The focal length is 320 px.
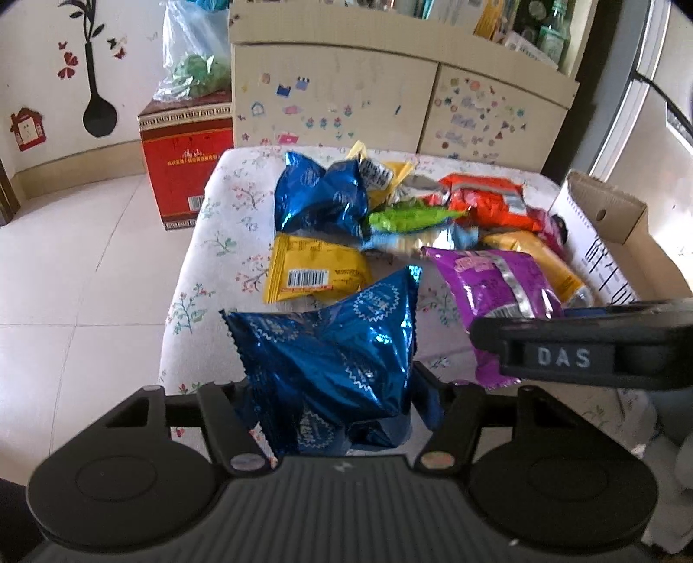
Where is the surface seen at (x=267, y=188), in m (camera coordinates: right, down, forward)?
(-0.081, -0.110, 0.329)

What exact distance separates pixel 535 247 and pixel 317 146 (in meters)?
0.315

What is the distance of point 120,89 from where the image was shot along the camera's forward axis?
0.615 m

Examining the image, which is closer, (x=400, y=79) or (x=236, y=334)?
(x=236, y=334)

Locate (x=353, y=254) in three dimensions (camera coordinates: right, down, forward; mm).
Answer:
(8, -27, 243)

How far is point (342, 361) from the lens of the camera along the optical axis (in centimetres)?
10.5

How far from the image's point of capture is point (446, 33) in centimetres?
30.2

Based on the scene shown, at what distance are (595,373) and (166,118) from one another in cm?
67.1

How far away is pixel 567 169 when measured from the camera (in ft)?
1.639

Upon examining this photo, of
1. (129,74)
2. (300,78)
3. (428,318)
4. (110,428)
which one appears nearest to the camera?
(110,428)

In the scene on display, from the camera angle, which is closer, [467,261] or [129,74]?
[467,261]

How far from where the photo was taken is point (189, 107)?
479 mm

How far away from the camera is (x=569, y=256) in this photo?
0.286 m

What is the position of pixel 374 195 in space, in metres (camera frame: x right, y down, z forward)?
(0.030, -0.087, 0.289)

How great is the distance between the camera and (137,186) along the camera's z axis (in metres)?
0.788

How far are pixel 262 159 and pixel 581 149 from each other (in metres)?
0.575

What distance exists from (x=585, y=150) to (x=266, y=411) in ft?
2.196

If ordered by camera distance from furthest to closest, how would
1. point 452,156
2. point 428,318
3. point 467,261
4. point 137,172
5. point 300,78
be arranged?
point 137,172 > point 452,156 > point 300,78 > point 428,318 > point 467,261

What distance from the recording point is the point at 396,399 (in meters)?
0.107

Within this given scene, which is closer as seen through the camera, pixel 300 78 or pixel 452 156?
pixel 300 78

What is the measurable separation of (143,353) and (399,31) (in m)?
0.626

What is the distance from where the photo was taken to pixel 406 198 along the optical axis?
11.33 inches

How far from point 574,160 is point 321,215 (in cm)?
55.6
